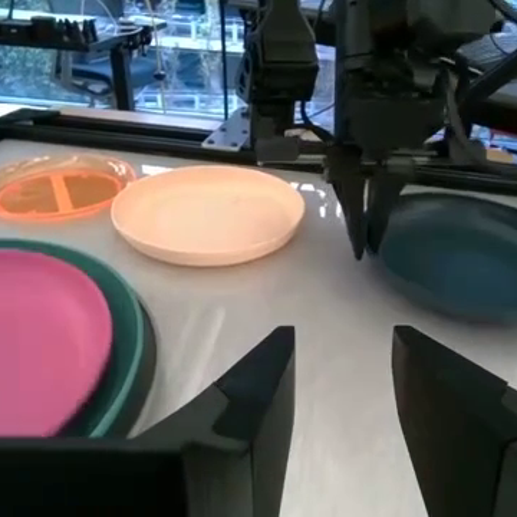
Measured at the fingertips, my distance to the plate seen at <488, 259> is 37 cm.
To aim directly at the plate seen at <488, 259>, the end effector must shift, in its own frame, down.
